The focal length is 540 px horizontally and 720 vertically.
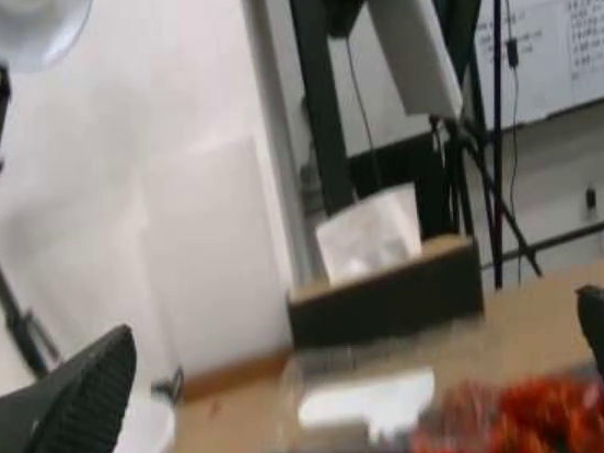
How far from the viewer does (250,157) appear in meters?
0.646

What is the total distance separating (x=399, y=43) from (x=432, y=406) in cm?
108.3

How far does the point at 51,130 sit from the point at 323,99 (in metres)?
0.377

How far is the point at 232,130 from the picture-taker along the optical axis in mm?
695

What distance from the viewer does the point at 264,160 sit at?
0.695m

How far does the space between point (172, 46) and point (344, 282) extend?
1.022 feet

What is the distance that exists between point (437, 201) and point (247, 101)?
1.862 metres

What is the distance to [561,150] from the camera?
8.959ft

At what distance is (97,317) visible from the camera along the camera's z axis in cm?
72.1

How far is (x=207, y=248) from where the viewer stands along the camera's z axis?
2.171ft

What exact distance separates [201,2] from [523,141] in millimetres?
2391

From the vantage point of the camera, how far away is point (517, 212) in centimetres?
277.7

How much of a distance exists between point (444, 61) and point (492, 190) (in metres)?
0.934

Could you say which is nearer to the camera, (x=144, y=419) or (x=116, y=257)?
(x=144, y=419)

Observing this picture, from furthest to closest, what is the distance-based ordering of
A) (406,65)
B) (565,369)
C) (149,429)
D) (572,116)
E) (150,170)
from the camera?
1. (572,116)
2. (406,65)
3. (150,170)
4. (565,369)
5. (149,429)

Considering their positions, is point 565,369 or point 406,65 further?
point 406,65

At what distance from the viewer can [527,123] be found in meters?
2.482

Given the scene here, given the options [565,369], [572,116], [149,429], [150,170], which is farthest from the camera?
[572,116]

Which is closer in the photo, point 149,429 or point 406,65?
point 149,429

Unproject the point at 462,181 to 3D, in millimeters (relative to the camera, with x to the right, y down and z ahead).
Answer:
(654, -136, 2189)

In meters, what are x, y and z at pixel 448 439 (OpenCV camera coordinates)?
(0.103, 0.113, 0.369)

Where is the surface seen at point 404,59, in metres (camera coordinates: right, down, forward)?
(0.264, -0.320, 1.400)

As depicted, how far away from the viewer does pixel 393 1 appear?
1307 mm
